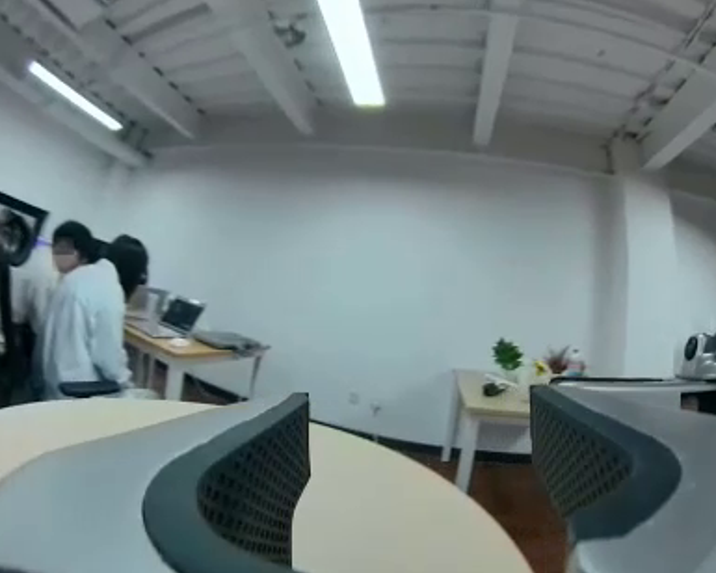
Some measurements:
### Depth ordering question: pixel (380, 168) in front of pixel (231, 348) relative to the camera? True or false?
false

### Which is farther out, pixel (460, 41) or pixel (570, 285)? Tell me briefly.
Comparing pixel (460, 41) with pixel (570, 285), the object at greater depth is pixel (570, 285).

### What's the camera's distance to pixel (655, 335)? Tell me briefly.
Pixel (655, 335) is at a depth of 153 centimeters.

### Estimate depth: pixel (661, 138). Tell me briefly.
From where the picture was taken, pixel (661, 138) is about 131 centimeters away.

### Using depth, how far is pixel (231, 348) from pixel (661, 138)? Tell me briefly.
The distance separating pixel (231, 348) and pixel (661, 138) is roughly 362 centimeters.

### depth from camera for pixel (495, 140)
Tell me briefly.
The depth of pixel (495, 140) is 218 centimeters.

